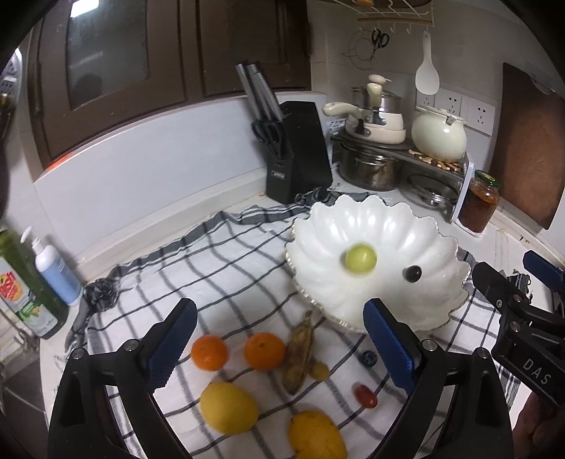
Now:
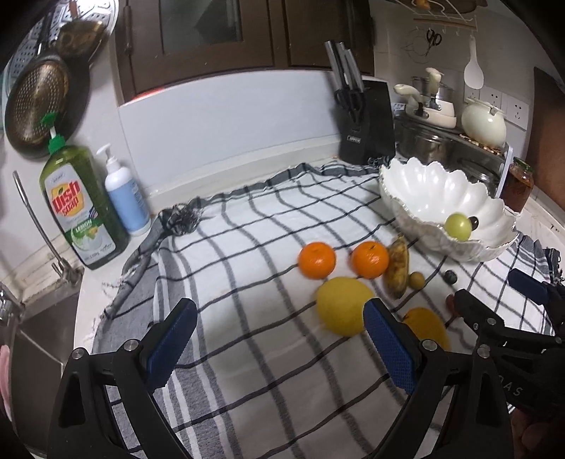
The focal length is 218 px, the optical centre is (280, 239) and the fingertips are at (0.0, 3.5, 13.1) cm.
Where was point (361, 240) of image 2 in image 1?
[265, 318]
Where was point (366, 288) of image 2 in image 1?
[244, 394]
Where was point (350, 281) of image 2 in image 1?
[224, 387]
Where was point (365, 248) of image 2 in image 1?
[256, 343]
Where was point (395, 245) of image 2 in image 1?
[297, 332]
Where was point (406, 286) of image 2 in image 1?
[302, 381]
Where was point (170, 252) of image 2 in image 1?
[97, 331]
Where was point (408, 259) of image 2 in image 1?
[309, 349]
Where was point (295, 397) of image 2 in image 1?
out of view
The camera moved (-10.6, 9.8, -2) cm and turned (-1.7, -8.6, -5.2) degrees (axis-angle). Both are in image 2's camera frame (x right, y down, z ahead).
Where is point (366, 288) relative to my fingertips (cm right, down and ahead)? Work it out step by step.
Same point in image 1: (244, 394)
Lens distortion: too large to triangulate
Depth: about 18.9 cm
Right of the camera: about 8.1 cm
Down from the camera: about 4.6 cm
From the fingertips = (right, down, depth) - fingertips = (8.1, 4.6, 18.9) - (0.0, 3.5, 13.1) = (8.1, 1.1, 5.8) cm
Between the fingers? no
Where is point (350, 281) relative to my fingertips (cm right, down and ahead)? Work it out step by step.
Same point in image 1: (224, 387)
Lens distortion: too large to triangulate
Depth: about 19.3 cm
Right of the camera: about 6.6 cm
Down from the camera: about 3.9 cm
From the fingertips = (right, down, depth) - fingertips = (6.6, 3.9, 19.3) - (0.0, 3.5, 13.1) = (6.6, 0.4, 6.2) cm
Between the fingers? no
